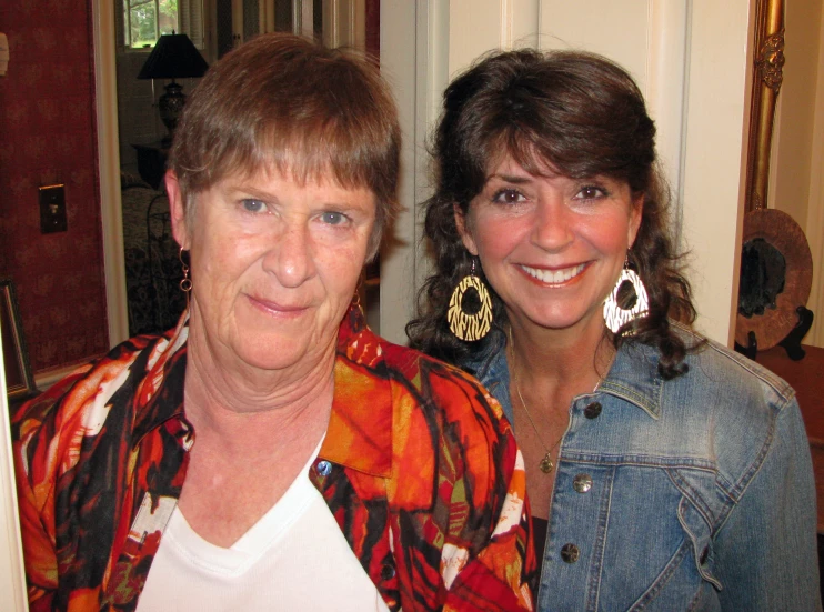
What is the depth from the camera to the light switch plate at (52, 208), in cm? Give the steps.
Edge pixels: (51, 184), (54, 233)
Real size across the view ≈ 19.2 cm
Size in the image = √((54 - 51)² + (233 - 184)²) = 49 px
Focal length ≈ 780 px
Depth = focal length · real size / size in the image = 780 · 19.2 / 49 = 305.6 cm
